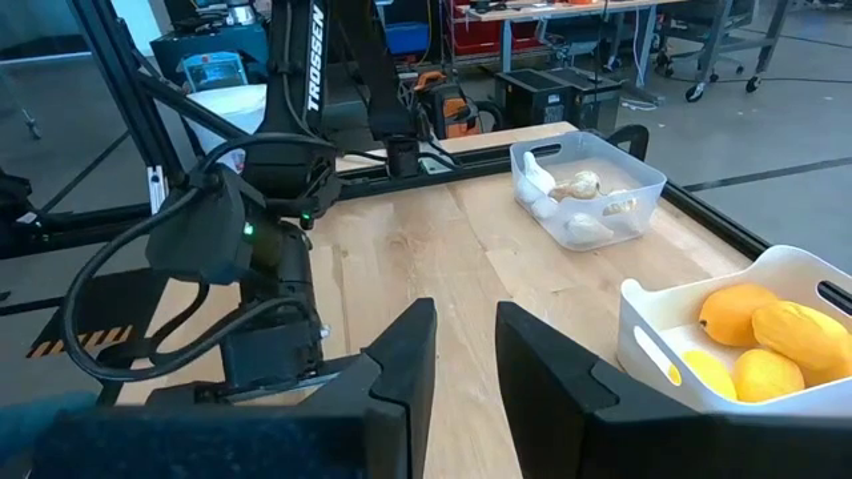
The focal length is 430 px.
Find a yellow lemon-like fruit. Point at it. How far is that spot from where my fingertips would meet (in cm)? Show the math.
Where the fingertips would meet: at (469, 314), depth ≈ 10.9 cm
Yellow lemon-like fruit: at (794, 330), depth ≈ 33.9 cm
Forward = object depth − fingertip depth = 33.9 − 10.9 = 23.0 cm
Right of the fingertips ≈ 28.0 cm
Down from the fingertips ≈ 5.3 cm
Total distance = √(forward² + right² + down²) = √(23.0² + 28.0² + 5.3²) = 36.6 cm
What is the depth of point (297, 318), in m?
0.317
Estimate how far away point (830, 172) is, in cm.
232.2
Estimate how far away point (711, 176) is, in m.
2.405
